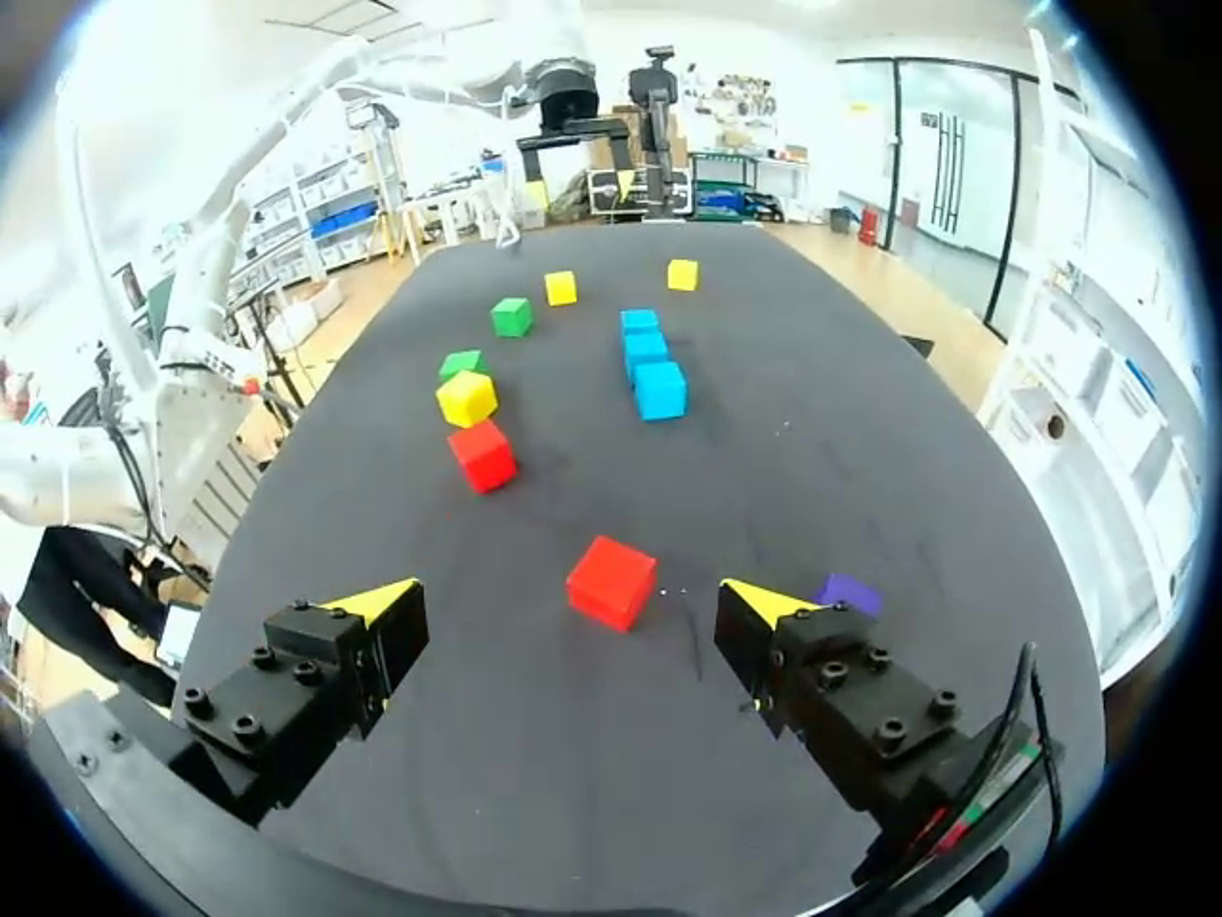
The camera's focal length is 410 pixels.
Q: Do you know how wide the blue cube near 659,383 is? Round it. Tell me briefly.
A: Best guess: 0.03m.
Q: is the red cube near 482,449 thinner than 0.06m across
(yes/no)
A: yes
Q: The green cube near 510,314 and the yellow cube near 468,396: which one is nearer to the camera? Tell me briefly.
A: That's the yellow cube.
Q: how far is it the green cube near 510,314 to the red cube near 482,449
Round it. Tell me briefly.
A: I'd say 0.20m.
